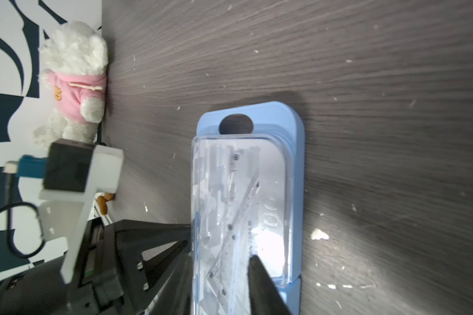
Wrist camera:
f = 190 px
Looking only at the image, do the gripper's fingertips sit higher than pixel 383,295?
Yes.
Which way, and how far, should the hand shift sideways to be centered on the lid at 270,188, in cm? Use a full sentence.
The horizontal offset in the image from the tool tip to the lid at 270,188 is 2.8 cm to the right.
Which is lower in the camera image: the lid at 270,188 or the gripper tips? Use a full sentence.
The gripper tips are lower in the camera image.
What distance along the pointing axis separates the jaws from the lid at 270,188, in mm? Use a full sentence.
The fingertips would draw level with the lid at 270,188 after a forward move of 40 mm.
